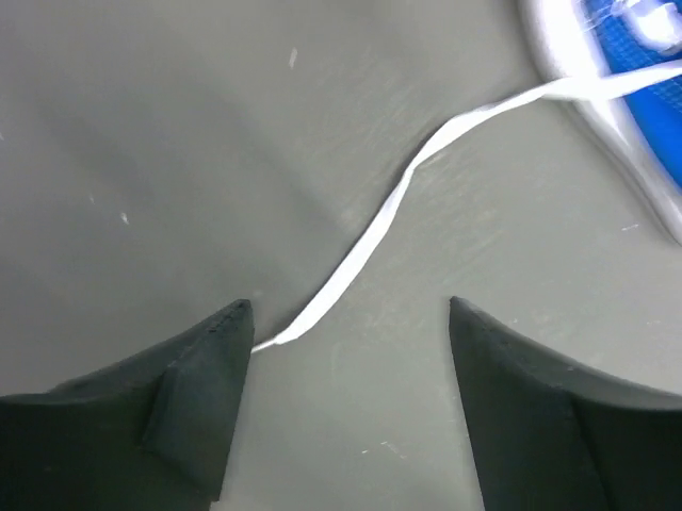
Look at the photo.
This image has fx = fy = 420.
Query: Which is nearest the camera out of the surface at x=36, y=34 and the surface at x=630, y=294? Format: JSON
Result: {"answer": "surface at x=36, y=34"}
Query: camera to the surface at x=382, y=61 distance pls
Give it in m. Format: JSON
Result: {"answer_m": 0.200}
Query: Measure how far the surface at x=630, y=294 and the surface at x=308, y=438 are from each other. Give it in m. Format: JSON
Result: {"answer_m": 0.224}
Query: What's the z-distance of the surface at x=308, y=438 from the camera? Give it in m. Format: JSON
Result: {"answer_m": 0.225}
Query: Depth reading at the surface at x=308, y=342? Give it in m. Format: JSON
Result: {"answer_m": 0.215}
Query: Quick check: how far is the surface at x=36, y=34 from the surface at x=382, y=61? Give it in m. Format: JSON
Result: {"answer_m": 0.144}
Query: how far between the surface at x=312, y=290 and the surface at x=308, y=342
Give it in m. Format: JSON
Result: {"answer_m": 0.028}
